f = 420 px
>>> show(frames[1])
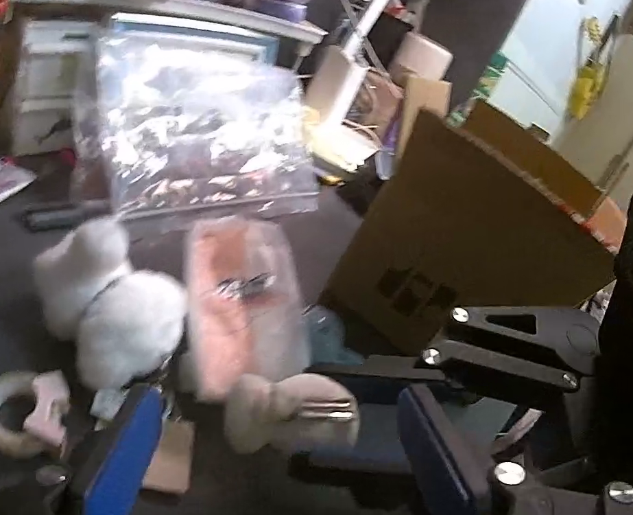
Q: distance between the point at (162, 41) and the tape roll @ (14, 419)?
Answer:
306 mm
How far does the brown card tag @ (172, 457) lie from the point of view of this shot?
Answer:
180 mm
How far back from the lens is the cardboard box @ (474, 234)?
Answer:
249 mm
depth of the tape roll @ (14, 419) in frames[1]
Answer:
154 mm
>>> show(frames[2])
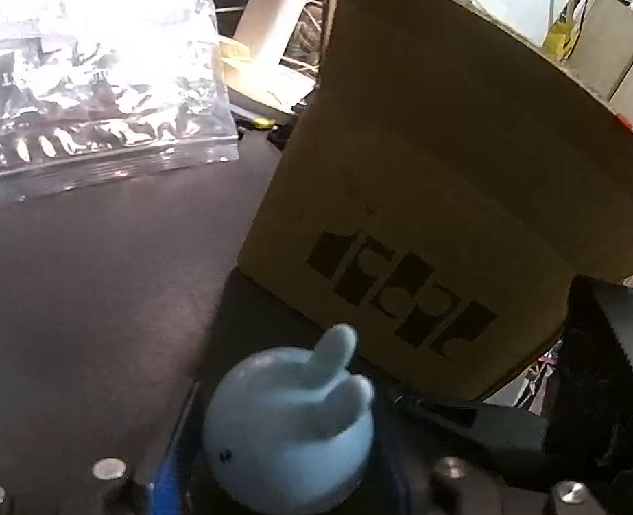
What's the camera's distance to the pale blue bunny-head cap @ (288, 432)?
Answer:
88 mm
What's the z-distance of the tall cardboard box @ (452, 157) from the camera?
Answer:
145 mm
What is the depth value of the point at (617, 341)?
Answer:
87 mm
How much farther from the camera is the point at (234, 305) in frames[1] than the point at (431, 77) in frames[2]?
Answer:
106 mm
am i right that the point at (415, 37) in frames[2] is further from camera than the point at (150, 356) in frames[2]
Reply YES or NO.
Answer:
NO
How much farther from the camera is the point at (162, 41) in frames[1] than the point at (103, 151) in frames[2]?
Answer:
75 mm
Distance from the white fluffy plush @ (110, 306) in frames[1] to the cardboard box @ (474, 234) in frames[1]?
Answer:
210 mm
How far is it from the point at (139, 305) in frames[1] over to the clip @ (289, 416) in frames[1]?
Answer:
101 mm
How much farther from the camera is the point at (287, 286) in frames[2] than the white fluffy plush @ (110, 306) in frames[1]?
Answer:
39 mm
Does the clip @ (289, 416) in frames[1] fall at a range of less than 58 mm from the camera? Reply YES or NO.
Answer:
NO
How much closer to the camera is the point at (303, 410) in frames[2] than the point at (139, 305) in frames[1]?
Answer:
99 mm
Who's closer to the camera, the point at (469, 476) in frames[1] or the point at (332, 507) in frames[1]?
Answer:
The point at (469, 476) in frames[1]
